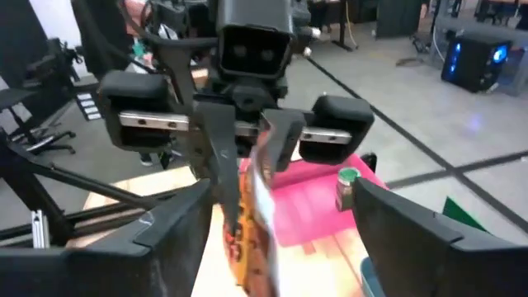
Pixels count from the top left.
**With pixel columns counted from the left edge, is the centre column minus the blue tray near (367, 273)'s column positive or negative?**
negative

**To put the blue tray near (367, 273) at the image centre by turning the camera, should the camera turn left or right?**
right

